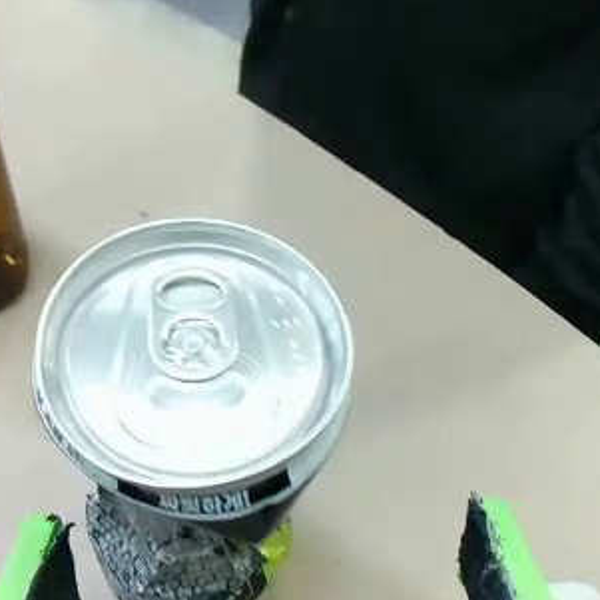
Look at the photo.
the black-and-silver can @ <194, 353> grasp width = 5.4 cm
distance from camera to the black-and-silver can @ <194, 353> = 12.5 cm
